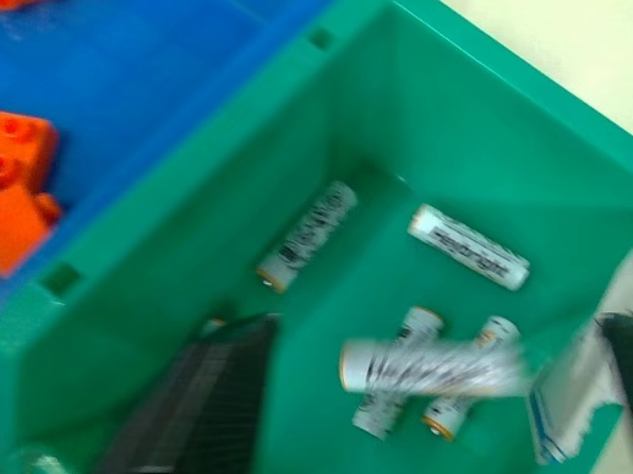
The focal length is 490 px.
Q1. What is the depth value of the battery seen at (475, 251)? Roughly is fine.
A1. Approx. 0.20 m.

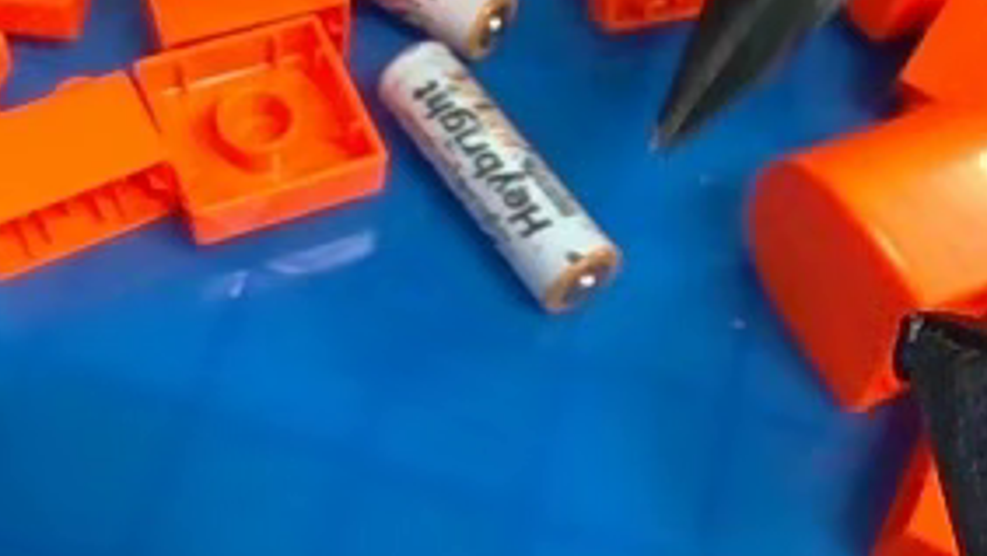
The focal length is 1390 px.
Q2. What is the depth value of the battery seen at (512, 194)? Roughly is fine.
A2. Approx. 0.21 m.

